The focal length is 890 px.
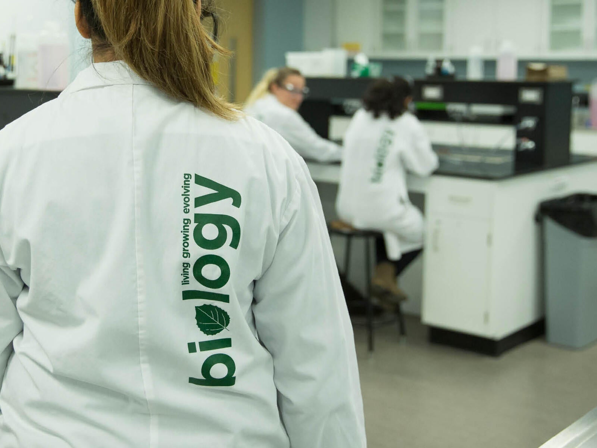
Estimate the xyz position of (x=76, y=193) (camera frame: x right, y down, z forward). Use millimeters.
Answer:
(-264, -36, 1042)

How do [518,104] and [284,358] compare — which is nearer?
[284,358]

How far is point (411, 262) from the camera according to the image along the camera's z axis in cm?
433

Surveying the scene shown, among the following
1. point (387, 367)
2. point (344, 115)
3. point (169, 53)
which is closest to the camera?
point (169, 53)

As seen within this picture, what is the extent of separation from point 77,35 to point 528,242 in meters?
3.06

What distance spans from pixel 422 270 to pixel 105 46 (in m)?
3.57

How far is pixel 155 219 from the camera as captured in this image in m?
1.05

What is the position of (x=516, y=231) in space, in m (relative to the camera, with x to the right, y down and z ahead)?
(0.92, 0.03, 3.93)

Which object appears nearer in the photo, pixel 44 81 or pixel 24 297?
pixel 24 297

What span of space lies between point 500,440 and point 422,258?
1.65 meters

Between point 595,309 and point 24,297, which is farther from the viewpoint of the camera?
point 595,309

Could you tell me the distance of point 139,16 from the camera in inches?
39.8

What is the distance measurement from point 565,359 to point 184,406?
3107mm

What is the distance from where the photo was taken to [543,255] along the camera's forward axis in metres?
4.13

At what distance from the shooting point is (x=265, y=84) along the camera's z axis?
4648mm

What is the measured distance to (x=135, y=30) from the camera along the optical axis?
1019 millimetres

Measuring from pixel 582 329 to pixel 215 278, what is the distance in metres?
3.27

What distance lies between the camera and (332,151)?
4.34 m

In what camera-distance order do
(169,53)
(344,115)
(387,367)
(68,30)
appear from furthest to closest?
(344,115)
(387,367)
(68,30)
(169,53)

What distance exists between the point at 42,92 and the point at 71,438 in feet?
4.64

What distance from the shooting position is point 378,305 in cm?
448

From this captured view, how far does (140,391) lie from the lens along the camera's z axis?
1.06 meters

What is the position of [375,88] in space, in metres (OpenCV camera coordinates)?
(0.33, -0.60, 3.99)
